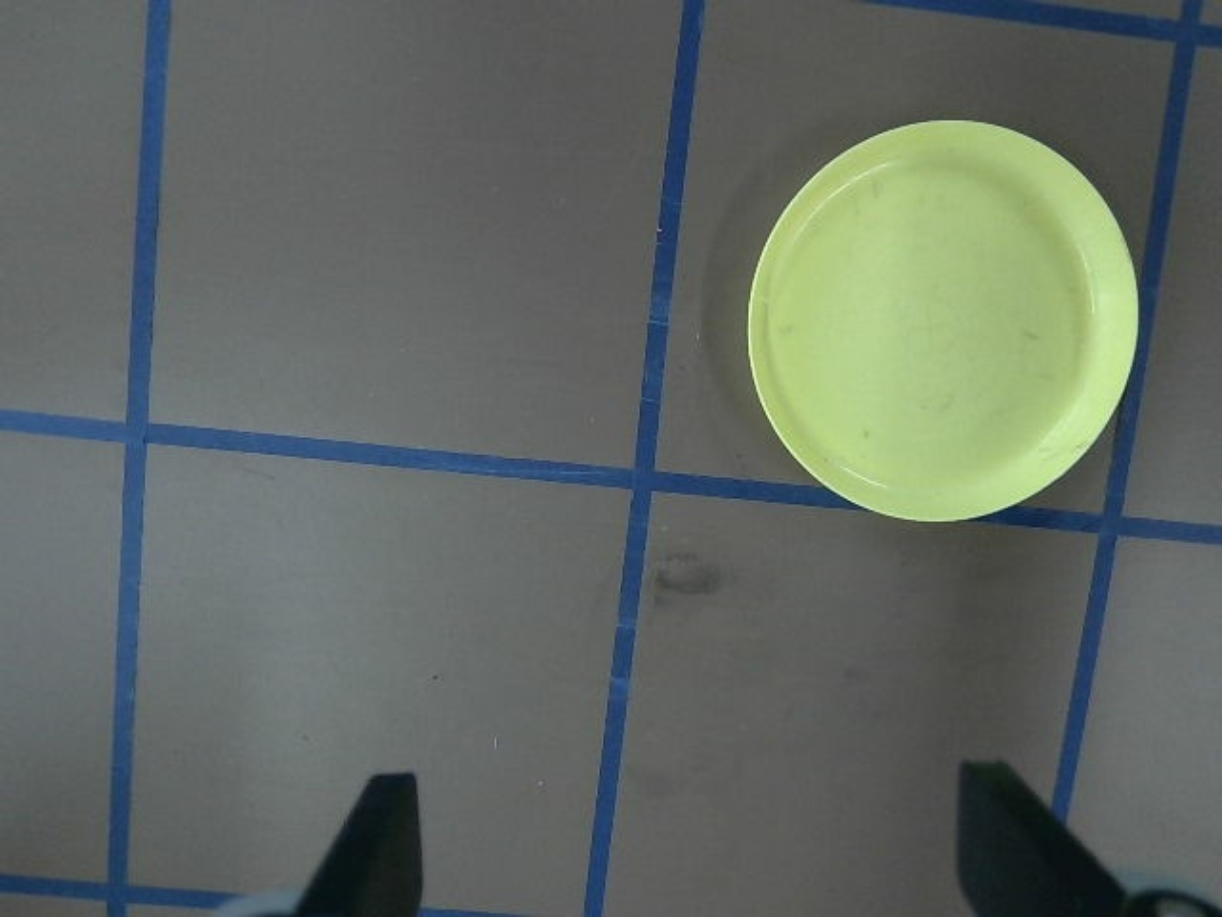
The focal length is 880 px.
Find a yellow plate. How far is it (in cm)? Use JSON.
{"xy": [944, 316], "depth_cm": 42.7}
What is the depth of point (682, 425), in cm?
43.2
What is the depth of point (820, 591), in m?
0.45
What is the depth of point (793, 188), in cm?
42.0
